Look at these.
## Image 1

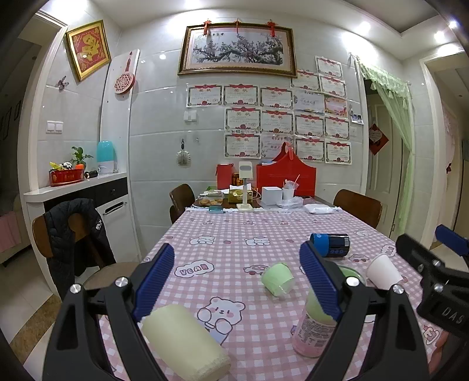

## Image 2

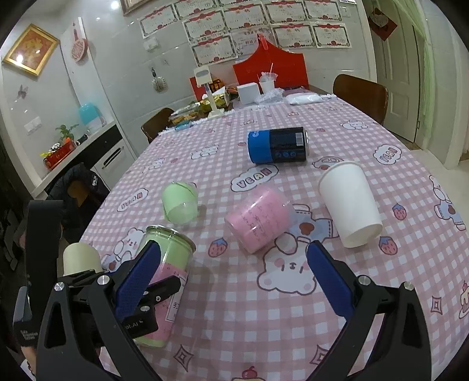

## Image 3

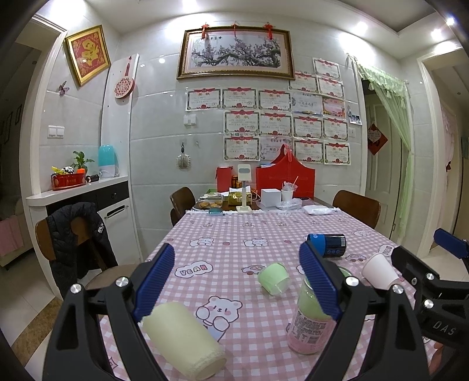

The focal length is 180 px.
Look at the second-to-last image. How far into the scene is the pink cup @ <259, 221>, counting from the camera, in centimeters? 19.5 cm
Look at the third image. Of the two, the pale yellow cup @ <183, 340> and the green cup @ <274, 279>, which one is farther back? The green cup
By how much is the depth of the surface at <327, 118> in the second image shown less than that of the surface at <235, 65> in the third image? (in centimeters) 71.6 cm
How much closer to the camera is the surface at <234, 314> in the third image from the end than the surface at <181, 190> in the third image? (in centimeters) 81.7 cm
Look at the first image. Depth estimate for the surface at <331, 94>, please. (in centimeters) 121.4 cm
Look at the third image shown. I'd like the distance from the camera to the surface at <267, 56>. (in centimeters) 115.8 cm
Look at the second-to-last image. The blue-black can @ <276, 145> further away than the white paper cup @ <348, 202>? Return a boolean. True
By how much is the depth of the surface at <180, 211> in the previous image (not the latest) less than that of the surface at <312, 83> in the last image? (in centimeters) 94.8 cm
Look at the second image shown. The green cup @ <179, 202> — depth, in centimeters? 26.4 cm
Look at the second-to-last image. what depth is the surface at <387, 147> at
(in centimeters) 29.6 cm
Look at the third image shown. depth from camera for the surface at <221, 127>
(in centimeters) 130.8 cm
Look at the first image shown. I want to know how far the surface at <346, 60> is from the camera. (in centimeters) 111.7 cm
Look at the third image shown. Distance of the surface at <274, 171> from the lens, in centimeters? 117.1 cm
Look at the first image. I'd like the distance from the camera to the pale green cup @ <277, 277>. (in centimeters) 30.3 cm
